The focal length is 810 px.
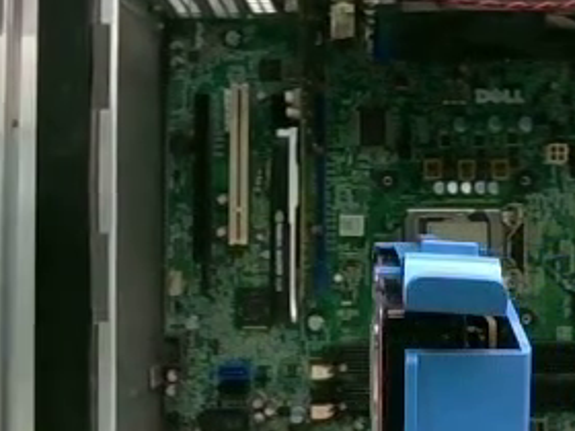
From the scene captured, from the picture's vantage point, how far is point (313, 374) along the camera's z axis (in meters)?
0.421

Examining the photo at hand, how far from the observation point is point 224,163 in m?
0.444

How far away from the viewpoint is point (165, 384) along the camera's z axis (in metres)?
0.444

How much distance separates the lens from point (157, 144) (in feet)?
1.447

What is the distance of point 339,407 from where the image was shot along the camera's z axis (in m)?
0.429

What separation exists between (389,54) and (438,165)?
0.064m

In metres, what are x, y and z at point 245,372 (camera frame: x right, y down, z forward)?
(-0.021, 0.083, 0.438)

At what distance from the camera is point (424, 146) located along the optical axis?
434mm

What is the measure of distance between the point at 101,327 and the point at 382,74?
0.216 meters

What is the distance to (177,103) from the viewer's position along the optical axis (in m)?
0.449

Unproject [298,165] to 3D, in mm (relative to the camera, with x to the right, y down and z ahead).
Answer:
(6, -23, 371)

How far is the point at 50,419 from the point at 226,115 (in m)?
0.202

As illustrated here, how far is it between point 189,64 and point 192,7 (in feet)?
0.135

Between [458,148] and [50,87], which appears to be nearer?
[50,87]

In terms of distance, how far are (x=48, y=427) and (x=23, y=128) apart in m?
0.231

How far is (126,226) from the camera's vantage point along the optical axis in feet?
1.293

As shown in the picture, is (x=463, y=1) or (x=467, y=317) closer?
(x=467, y=317)

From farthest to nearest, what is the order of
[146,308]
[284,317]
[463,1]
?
[146,308] → [284,317] → [463,1]

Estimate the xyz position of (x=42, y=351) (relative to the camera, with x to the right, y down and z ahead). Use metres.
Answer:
(-0.084, 0.047, 0.295)

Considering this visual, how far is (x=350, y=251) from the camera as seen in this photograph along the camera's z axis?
0.437 meters

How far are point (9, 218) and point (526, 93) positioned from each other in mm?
297

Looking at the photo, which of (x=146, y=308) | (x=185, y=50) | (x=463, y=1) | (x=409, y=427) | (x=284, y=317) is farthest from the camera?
(x=185, y=50)
